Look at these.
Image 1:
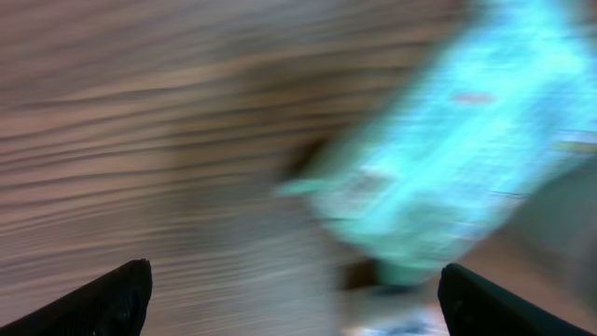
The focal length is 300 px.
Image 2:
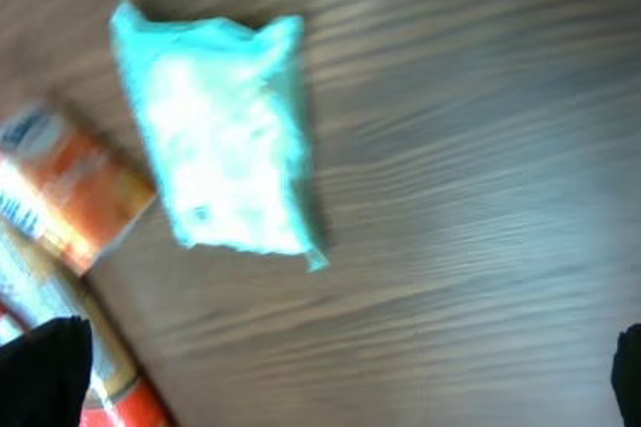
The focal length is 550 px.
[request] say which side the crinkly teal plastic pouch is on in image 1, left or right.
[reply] Right
